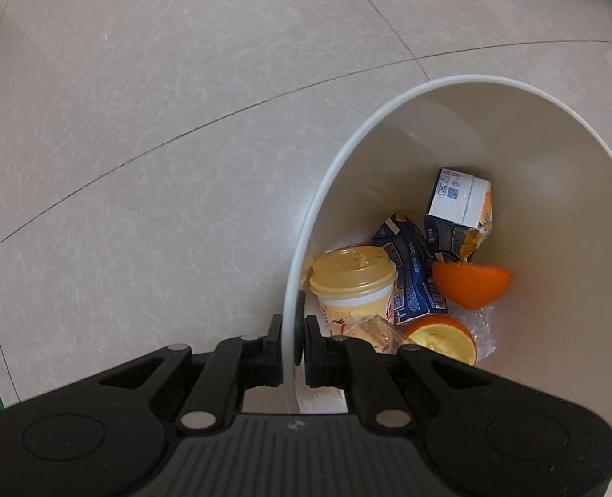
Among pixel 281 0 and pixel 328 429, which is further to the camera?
pixel 281 0

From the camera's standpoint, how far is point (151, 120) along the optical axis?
0.335 meters

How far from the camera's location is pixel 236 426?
0.061 m

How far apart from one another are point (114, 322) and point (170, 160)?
18.7 centimetres

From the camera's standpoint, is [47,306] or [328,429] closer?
[328,429]

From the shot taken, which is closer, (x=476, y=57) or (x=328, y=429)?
(x=328, y=429)

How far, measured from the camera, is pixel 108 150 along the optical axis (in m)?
0.330

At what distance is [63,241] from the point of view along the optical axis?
0.315 m

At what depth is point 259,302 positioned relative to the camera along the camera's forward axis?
31.7 cm

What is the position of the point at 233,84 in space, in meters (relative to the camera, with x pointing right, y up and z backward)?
(-0.082, 0.189, -0.343)

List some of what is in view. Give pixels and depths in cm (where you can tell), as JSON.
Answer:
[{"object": "white trash bin", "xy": [566, 195]}, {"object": "tiled floor", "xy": [166, 101], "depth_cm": 33.8}]

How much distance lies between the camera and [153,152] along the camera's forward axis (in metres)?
0.329

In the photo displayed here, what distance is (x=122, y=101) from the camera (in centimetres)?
33.8

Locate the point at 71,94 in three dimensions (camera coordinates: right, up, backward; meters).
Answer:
(-0.325, 0.215, -0.339)

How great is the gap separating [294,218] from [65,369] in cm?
32.5

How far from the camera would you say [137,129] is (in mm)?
333

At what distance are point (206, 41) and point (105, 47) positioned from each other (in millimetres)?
165

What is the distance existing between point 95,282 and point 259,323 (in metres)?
0.190
